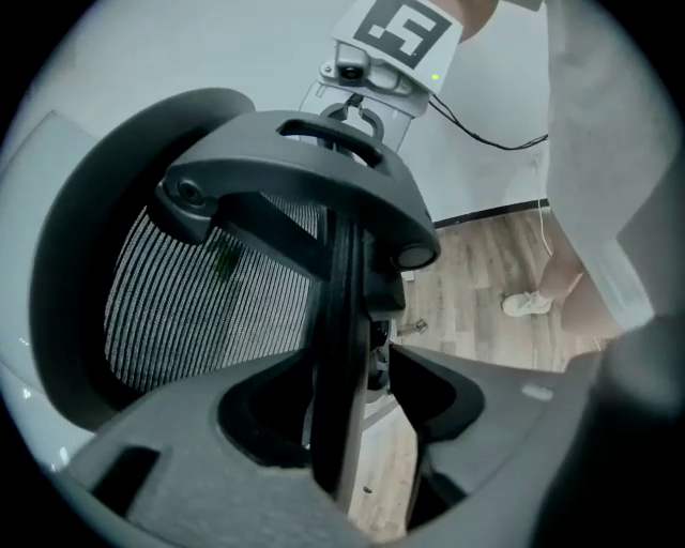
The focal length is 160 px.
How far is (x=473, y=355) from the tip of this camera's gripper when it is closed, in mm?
1021

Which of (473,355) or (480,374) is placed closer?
(480,374)

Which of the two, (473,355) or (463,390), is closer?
(463,390)

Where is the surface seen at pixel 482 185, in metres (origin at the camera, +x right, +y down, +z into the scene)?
(0.834, -0.532, 0.731)

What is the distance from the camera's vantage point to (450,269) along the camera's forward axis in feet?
3.200

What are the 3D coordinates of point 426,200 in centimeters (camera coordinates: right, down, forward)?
(55.9, -49.7, 98.0)

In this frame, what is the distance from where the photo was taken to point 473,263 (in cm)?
87.9

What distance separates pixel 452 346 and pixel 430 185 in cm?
99.7

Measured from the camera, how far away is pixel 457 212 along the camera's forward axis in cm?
96.8

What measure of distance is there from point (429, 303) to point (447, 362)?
3.459 ft

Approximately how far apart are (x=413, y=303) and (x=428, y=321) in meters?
0.162

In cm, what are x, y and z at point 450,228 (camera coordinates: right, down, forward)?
(78.9, -33.6, 106.2)

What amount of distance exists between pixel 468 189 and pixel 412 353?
1.165 metres

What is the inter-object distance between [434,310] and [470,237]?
0.576 m

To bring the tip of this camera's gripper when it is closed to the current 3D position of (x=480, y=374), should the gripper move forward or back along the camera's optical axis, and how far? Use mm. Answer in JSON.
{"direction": "back", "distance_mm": 51}

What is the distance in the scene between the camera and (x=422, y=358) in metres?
0.087

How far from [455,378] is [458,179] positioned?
1.131 m

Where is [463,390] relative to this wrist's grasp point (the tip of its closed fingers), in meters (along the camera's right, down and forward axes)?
(0.047, 0.000, -0.056)

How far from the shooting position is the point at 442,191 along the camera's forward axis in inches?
34.66

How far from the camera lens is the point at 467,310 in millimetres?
821

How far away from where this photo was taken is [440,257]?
1047mm

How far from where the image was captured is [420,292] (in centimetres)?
105.8

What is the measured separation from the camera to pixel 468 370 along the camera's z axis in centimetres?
6.5
